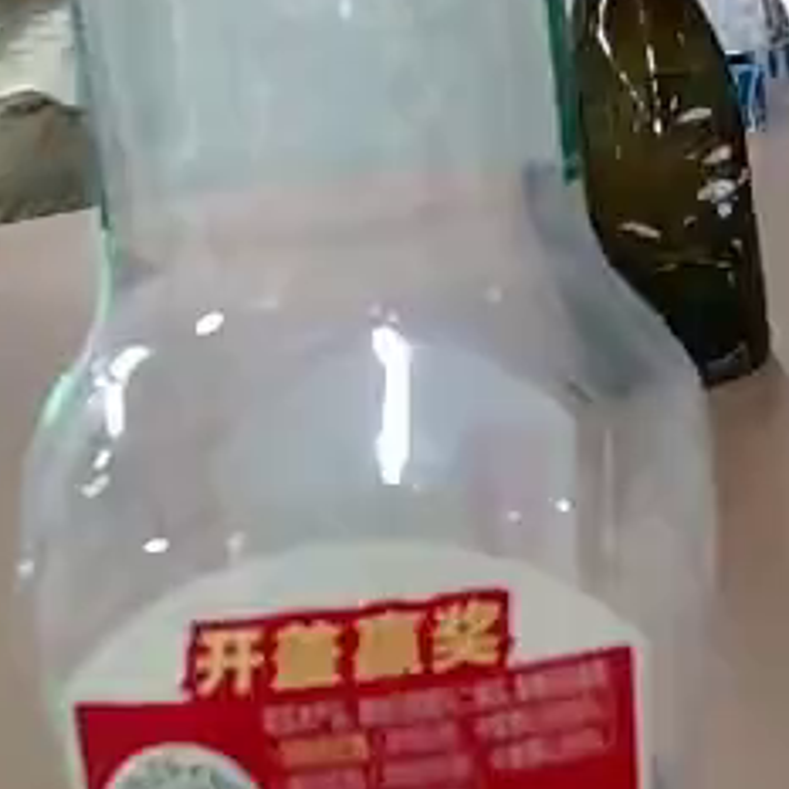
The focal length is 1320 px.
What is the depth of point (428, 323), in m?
0.10
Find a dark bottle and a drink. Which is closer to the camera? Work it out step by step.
Dark bottle: pixel (668, 187), depth: about 58.4 cm
Drink: pixel (367, 567), depth: about 9.0 cm
Depths: 9.0 < 58.4
Answer: drink
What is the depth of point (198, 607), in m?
0.09
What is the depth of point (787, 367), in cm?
60.8
